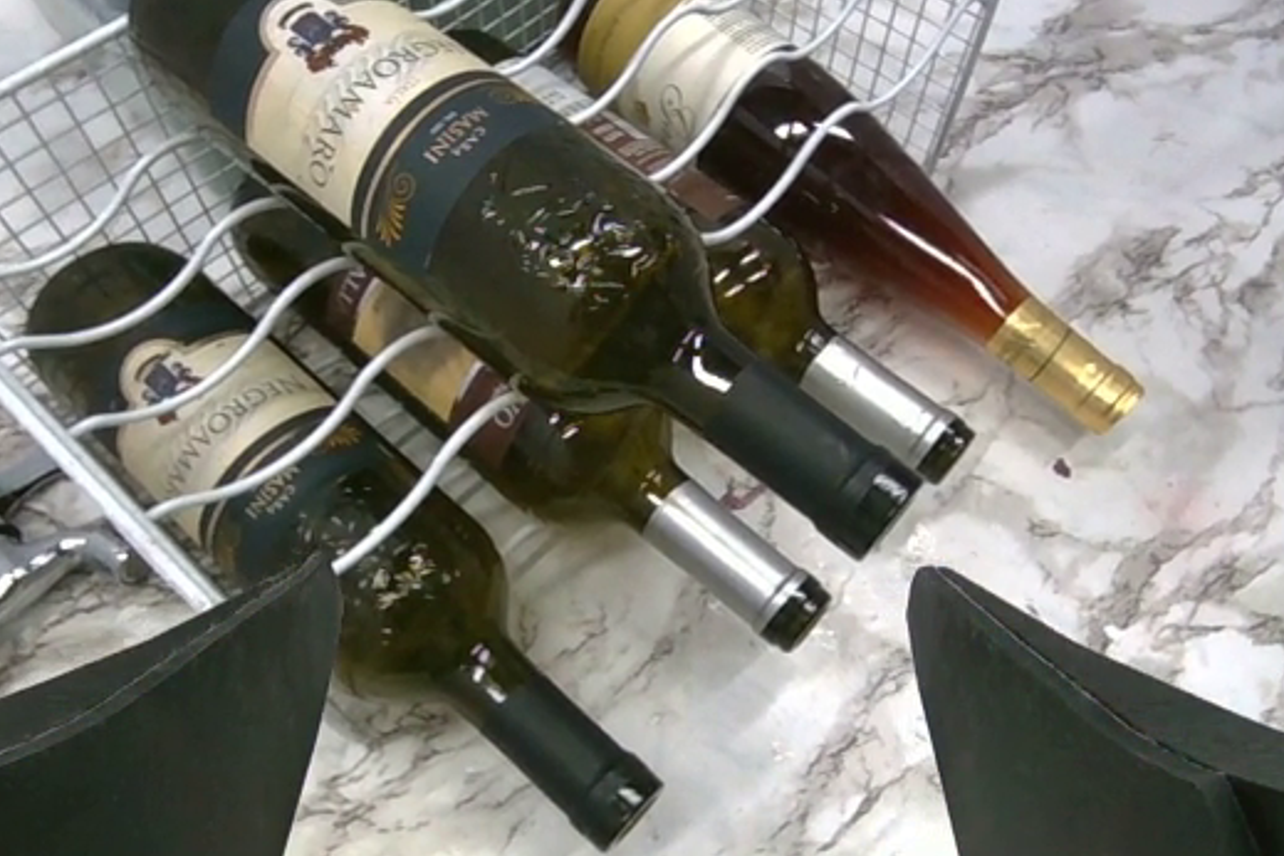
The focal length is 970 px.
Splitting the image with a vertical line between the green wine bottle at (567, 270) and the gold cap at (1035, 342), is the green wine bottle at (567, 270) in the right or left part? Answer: left
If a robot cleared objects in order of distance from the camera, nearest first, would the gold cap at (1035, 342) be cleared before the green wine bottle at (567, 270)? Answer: no
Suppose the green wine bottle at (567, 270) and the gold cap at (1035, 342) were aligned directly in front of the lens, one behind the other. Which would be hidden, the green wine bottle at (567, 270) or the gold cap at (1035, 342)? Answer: the gold cap
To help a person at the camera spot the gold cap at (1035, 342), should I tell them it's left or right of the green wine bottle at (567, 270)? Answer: right
